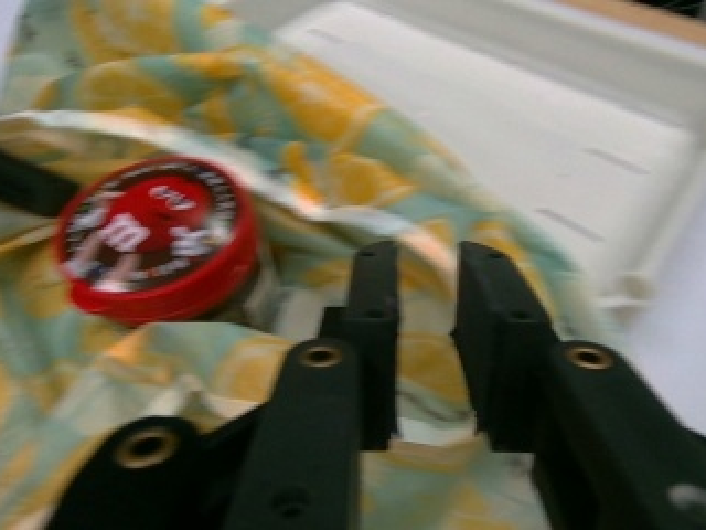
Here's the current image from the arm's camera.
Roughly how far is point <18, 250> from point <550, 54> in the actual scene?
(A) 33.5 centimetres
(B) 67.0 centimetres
A
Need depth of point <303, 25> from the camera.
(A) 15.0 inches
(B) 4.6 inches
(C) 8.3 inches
A
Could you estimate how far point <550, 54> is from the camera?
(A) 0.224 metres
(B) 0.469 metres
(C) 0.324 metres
C
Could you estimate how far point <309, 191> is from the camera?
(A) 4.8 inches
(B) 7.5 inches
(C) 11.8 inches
B
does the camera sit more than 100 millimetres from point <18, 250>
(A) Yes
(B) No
A
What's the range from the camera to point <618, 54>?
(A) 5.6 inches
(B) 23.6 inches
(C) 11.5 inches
C
